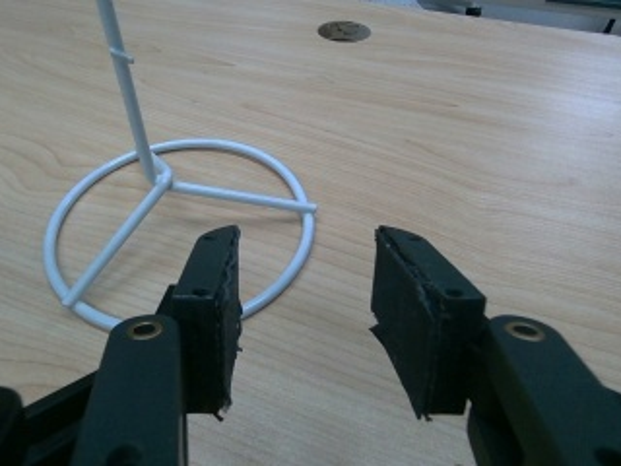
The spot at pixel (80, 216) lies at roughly 21.3 cm from the camera.
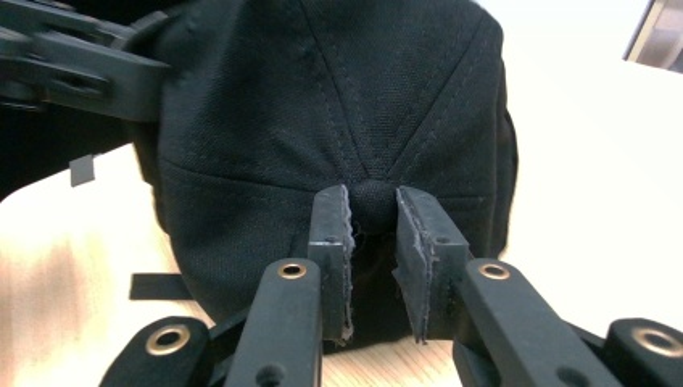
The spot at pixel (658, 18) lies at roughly 102.0 cm from the camera.
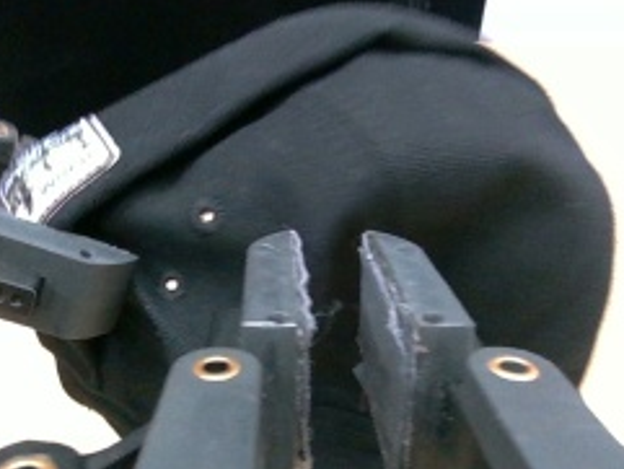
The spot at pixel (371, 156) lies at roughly 12.2 cm from the camera.
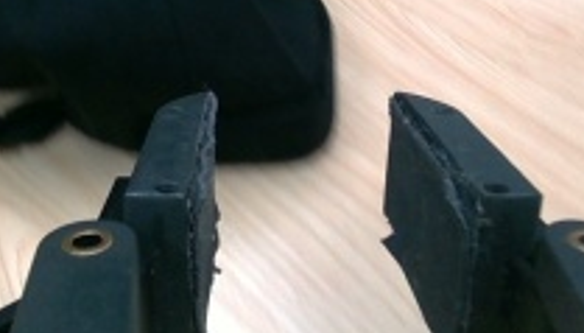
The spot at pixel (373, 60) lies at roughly 31.5 cm from the camera.
